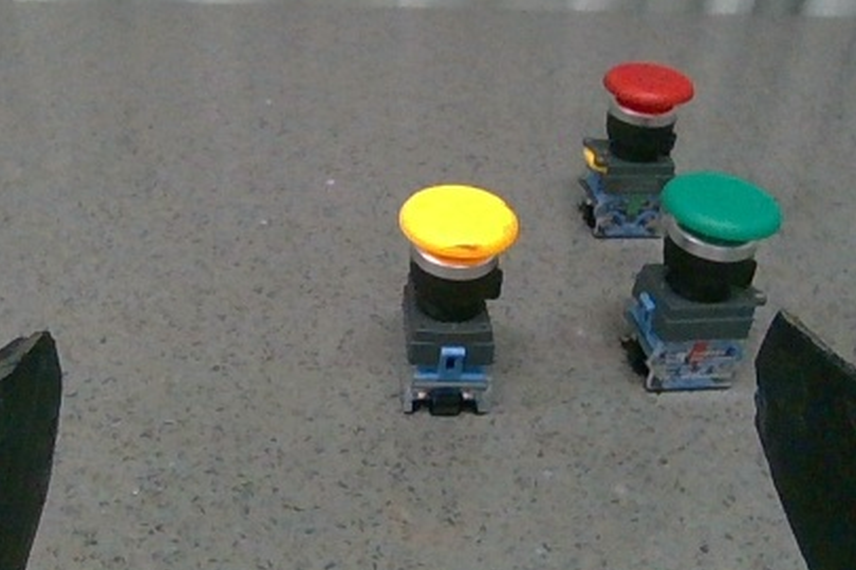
The TCP must translate sideways to align with the yellow cap at pixel (459, 224), by 3.6 cm to the right.
Relative to the gripper, the green button at pixel (719, 205) is on the right.
The Euclidean distance from the gripper fingertips to the red button at pixel (643, 87) is 29.7 cm.
Measured from the camera, the yellow cap at pixel (459, 224) is 27.2 cm away.
